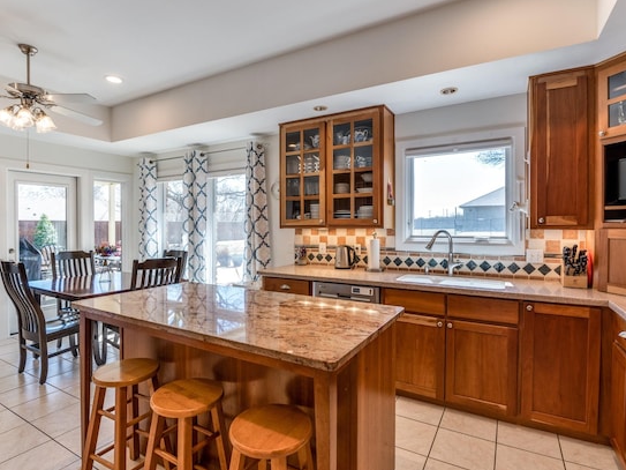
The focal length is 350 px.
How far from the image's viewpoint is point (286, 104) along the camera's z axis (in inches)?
118

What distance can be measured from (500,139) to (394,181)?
0.92m

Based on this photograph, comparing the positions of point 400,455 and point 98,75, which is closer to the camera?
point 400,455

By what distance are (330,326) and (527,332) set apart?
153 centimetres

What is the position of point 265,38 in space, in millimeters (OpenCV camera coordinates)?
(-359, -1487, 2688)

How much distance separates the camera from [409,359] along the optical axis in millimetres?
2653

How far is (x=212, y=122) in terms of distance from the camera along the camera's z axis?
348cm

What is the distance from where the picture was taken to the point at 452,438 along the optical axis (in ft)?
7.40

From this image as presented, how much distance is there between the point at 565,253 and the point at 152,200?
4831 mm

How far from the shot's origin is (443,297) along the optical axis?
2.50 metres

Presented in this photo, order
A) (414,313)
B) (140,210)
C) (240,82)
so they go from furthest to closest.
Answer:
(140,210)
(240,82)
(414,313)

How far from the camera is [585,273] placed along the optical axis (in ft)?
7.87

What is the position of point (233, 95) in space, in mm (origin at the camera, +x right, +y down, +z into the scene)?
(-733, -1285, 3265)

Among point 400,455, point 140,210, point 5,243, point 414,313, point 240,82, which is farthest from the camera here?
point 140,210

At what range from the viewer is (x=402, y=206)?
130 inches

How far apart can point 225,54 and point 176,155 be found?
7.49 feet

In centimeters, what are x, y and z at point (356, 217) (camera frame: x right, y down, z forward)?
(40, -16, 322)

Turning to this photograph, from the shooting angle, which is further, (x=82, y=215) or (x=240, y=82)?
(x=82, y=215)

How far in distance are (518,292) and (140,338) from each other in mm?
2326

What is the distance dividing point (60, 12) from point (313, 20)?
1656 millimetres

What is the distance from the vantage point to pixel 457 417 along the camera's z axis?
249 centimetres

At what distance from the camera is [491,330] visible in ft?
7.74

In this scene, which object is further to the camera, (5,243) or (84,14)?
(5,243)
